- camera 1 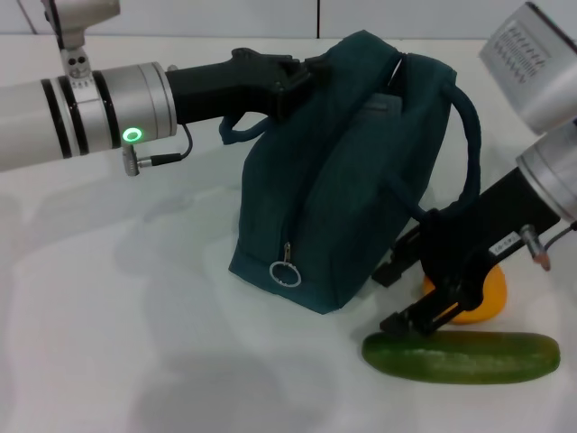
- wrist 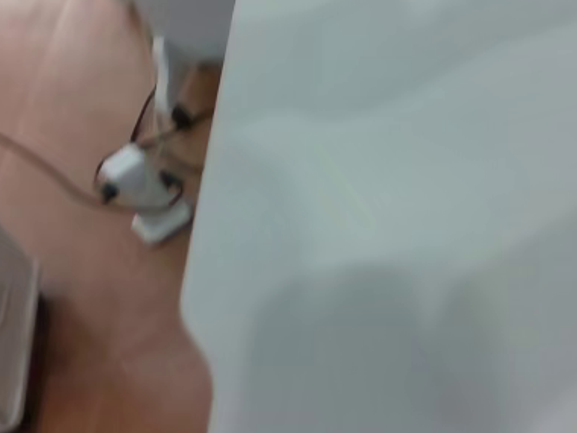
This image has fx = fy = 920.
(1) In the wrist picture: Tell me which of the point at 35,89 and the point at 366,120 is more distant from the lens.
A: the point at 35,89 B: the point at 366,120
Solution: A
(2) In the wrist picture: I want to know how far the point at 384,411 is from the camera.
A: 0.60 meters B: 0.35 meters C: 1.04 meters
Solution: B
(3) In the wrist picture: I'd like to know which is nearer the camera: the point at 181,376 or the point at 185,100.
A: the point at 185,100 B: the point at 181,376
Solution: B
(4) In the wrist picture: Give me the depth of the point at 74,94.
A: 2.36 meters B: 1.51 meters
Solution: A
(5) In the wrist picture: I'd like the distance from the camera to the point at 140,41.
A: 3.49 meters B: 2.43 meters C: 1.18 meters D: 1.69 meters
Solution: B
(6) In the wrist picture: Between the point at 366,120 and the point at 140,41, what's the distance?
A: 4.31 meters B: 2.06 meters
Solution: B
